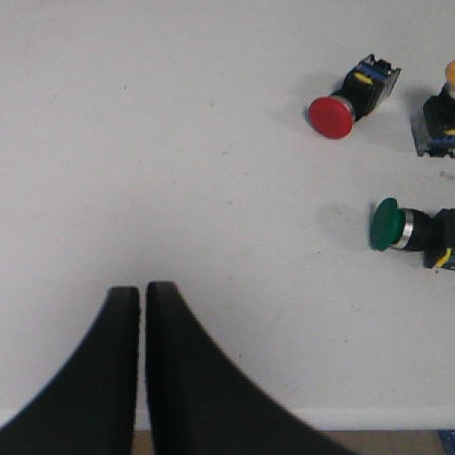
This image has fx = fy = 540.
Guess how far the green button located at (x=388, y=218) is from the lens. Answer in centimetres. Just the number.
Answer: 35.7
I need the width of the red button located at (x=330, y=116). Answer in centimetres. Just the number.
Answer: 3.8
